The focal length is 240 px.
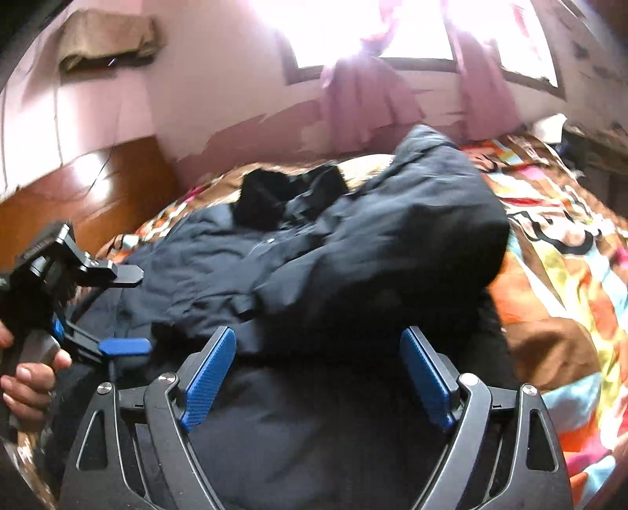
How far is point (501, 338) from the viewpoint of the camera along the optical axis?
14.3cm

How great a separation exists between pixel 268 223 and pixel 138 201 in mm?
1054

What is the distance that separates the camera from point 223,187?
0.876 m

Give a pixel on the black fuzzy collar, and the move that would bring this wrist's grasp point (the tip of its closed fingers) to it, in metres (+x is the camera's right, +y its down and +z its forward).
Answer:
[275,196], offset (-0.087, -0.172, 0.351)

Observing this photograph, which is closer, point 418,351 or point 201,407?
point 201,407

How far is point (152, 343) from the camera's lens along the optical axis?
21.1 cm

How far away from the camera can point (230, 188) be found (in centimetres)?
85.7

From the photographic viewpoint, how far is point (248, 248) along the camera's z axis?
1.216 feet

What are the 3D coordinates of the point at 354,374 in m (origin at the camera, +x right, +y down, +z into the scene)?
(0.028, 0.082, 0.164)

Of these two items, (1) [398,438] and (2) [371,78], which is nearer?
(1) [398,438]

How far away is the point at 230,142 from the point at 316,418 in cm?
144.1

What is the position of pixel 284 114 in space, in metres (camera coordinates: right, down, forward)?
(-0.173, -0.787, 1.102)

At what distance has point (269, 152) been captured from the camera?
1.226m

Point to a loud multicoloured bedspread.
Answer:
(557, 275)

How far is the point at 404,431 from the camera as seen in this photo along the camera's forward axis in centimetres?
11.4

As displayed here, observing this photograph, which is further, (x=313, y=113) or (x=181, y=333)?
(x=313, y=113)

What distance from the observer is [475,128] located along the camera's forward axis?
2.874 feet

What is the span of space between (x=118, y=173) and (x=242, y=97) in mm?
790

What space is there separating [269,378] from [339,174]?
0.392 meters
